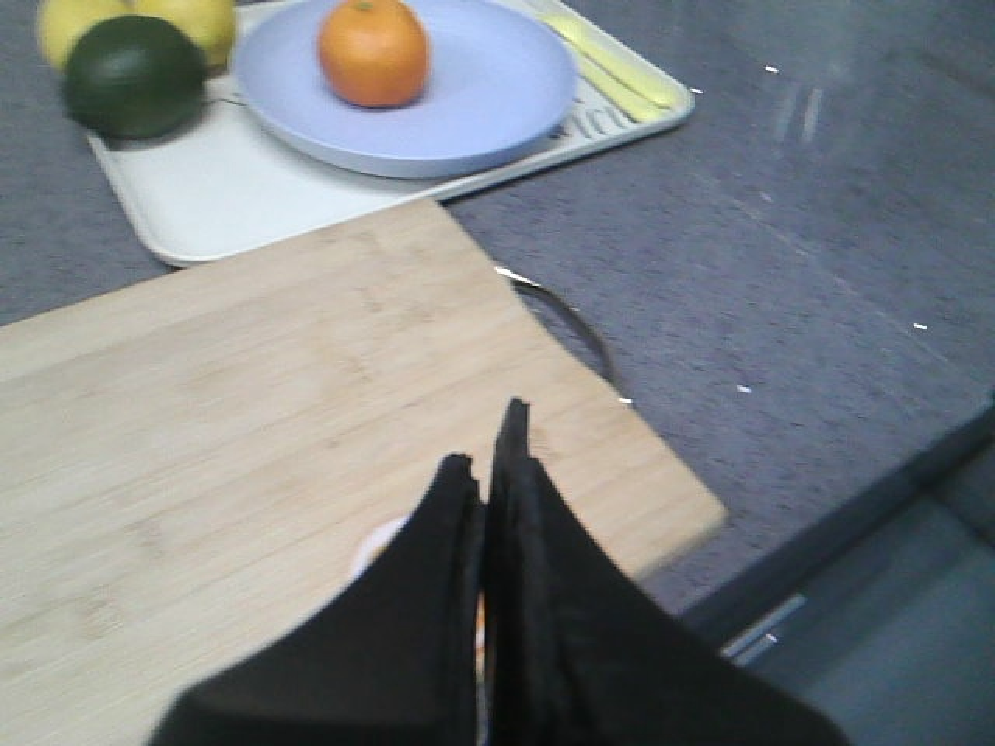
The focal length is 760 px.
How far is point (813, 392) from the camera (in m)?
0.38
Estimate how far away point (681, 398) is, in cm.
36.6
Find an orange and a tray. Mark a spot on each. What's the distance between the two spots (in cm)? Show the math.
Orange: at (370, 39), depth ≈ 47.0 cm
Tray: at (212, 193), depth ≈ 44.7 cm
Offset in the image plane ≈ 13.3 cm
Depth offset = 47.0 − 44.7 = 2.3 cm
Straight-line distance = √(offset in the image plane² + depth offset²) = √(13.3² + 2.3²) = 13.5 cm
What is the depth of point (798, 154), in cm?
52.4
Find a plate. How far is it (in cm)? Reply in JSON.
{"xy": [499, 92], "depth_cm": 54.9}
